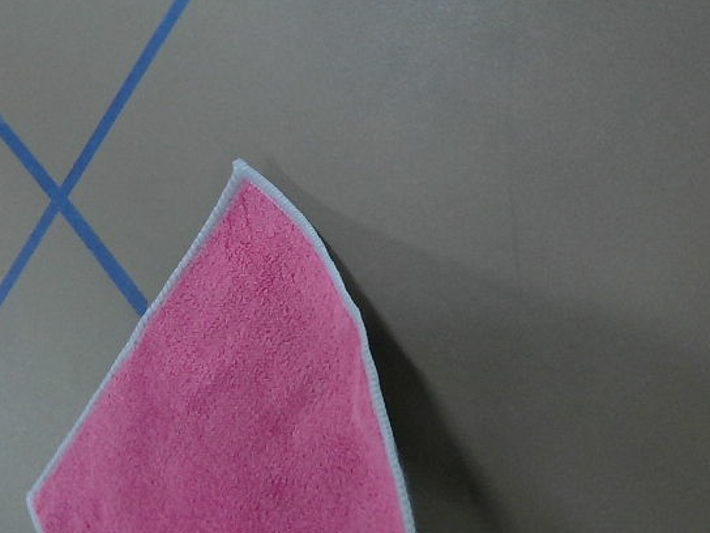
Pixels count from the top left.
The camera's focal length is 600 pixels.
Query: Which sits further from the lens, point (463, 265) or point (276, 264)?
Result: point (276, 264)
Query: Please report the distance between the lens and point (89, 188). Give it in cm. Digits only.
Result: 33.5
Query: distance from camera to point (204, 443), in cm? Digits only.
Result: 26.8
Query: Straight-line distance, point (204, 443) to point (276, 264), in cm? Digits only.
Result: 8.5
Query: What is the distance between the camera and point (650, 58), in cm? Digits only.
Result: 21.5
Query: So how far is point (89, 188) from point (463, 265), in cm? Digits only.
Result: 21.9
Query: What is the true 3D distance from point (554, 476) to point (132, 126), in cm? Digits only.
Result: 27.0
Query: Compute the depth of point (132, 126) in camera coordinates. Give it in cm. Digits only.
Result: 32.9
